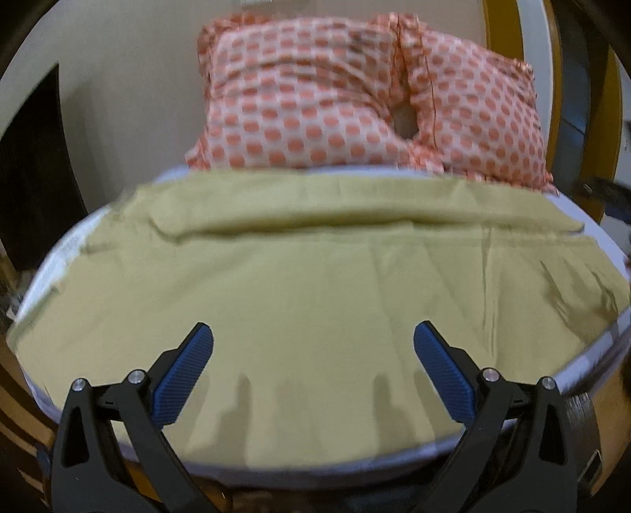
The surface at (260,231) appears at a camera distance of 247 mm.
The surface at (441,274) lies at roughly 192 mm from the camera.
From the lens, the surface at (250,275) is about 200 mm away.
In camera coordinates, the surface at (212,287) has a depth of 188 mm.
Looking at the surface at (152,110) and the surface at (475,120), the one further back is the surface at (152,110).
